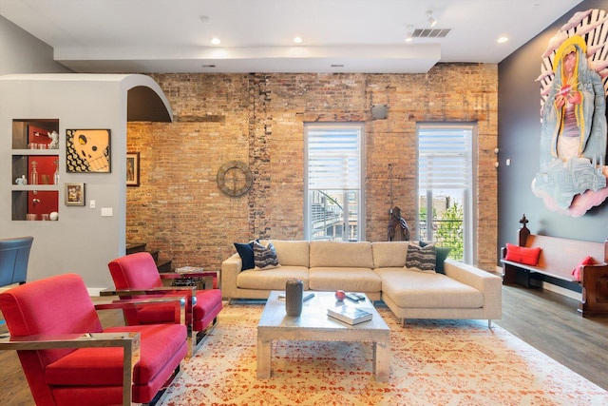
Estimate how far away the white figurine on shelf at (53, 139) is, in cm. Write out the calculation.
Endpoints: (53, 130), (53, 149)
Real size ≈ 27.2 cm
Size in the image = 149 − 130 = 19 px
Focal length ≈ 300 px
Depth = focal length × real size ÷ size in the image = 300 × 27.2 ÷ 19 = 429.5 cm
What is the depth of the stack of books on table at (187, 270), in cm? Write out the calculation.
Endpoints: (174, 270), (203, 269)
Real size ≈ 34.0 cm
Size in the image = √((203 − 174)² + (270 − 269)²) = 29 px
Depth = focal length × real size ÷ size in the image = 300 × 34.0 ÷ 29 = 351.7 cm
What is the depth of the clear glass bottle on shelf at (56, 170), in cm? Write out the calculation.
Endpoints: (56, 159), (56, 185)
Real size ≈ 37.1 cm
Size in the image = 185 − 159 = 26 px
Depth = focal length × real size ÷ size in the image = 300 × 37.1 ÷ 26 = 428.1 cm
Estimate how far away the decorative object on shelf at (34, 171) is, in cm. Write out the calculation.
Endpoints: (33, 160), (34, 184)
Real size ≈ 34.9 cm
Size in the image = √((34 − 33)² + (184 − 160)²) = 24 px
Depth = focal length × real size ÷ size in the image = 300 × 34.9 ÷ 24 = 436.2 cm
